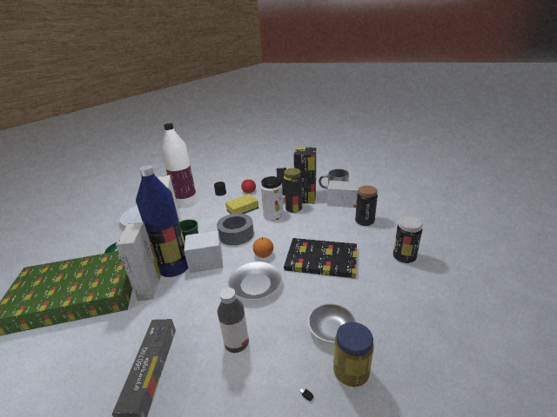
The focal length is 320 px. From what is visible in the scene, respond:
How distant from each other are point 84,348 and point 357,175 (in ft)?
3.699

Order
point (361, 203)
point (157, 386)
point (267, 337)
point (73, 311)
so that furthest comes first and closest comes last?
point (361, 203) > point (73, 311) > point (267, 337) > point (157, 386)

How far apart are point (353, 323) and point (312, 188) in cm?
63.5

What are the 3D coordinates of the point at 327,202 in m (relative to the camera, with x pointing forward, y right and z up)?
(1.164, 0.180, 0.021)

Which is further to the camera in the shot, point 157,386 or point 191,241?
point 191,241

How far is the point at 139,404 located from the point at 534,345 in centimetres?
77.0

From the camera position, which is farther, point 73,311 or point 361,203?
point 361,203

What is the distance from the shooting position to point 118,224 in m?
1.138

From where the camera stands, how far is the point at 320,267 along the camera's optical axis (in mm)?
861

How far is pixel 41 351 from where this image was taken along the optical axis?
2.290 feet

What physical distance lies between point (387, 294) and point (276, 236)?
1.262ft

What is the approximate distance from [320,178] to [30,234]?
1059mm

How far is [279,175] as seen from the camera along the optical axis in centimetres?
133.5

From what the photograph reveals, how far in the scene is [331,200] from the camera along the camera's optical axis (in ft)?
3.790

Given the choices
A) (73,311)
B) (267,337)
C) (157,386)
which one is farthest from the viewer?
(73,311)

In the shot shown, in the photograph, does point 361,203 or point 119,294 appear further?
point 361,203

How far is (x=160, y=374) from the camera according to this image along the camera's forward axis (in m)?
0.632

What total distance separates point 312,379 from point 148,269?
470 mm

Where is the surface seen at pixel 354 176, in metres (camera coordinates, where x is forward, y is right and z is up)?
(1.371, 0.329, 0.137)

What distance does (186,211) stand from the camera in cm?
119.2

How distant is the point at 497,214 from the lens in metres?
1.064

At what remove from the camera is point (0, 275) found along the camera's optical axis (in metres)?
0.928

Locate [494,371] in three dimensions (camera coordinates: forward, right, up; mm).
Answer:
(604, 412, -311)
